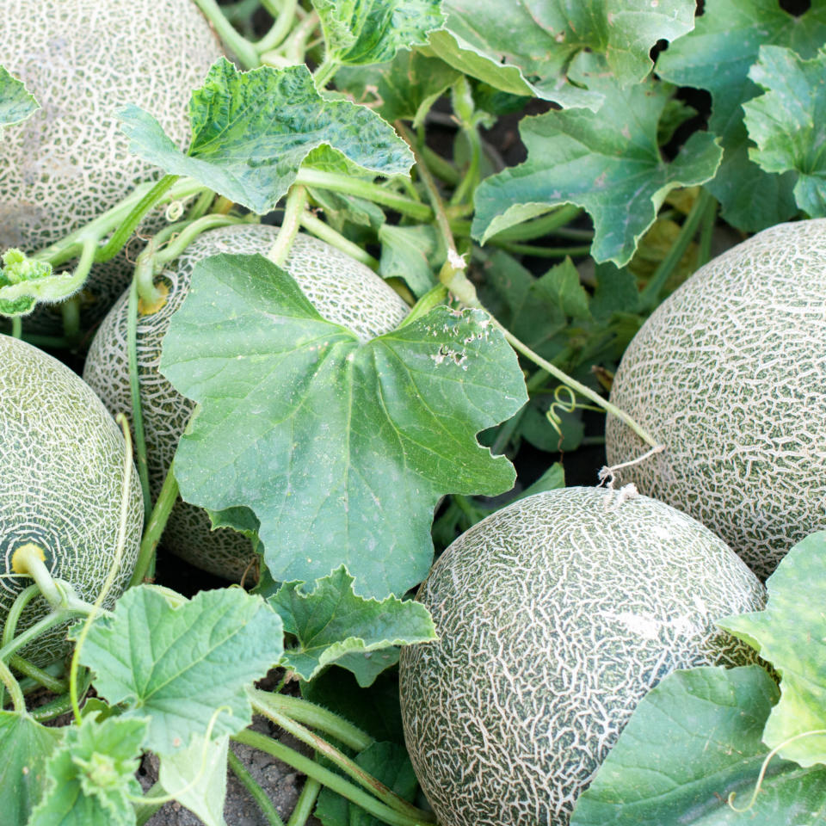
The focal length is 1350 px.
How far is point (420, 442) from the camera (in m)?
0.53
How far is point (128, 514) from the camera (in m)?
0.53
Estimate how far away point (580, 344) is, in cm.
70.8
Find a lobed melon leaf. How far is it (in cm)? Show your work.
Location: (265, 135)
Edge pixels: (123, 130), (407, 145)
Size in the image = sqrt((407 - 123)**2 + (145 - 130)**2) = 284 px
True size ~ 11.0 cm
Depth = focal length * true size / size in the image = 1350 * 11.0 / 284 = 52.3 cm
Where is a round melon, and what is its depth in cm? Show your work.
Location: (171, 409)
Edge pixels: (151, 487), (311, 237)
Size in the image = sqrt((311 - 151)**2 + (487 - 237)**2) = 297 px
True size ~ 12.7 cm
Depth = focal length * true size / size in the image = 1350 * 12.7 / 297 = 57.7 cm
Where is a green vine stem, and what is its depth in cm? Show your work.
Location: (471, 300)
Edge pixels: (397, 122), (657, 450)
Size in the image = sqrt((657 - 397)**2 + (450 - 122)**2) = 419 px
True size ~ 18.4 cm
Depth = focal length * true size / size in the image = 1350 * 18.4 / 419 = 59.3 cm
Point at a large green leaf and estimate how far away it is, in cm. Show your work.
Location: (334, 421)
Edge pixels: (163, 343), (502, 490)
Size in the image = sqrt((502 - 163)**2 + (490 - 343)**2) = 369 px
True size ~ 14.3 cm
Depth = focal length * true size / size in the image = 1350 * 14.3 / 369 = 52.3 cm
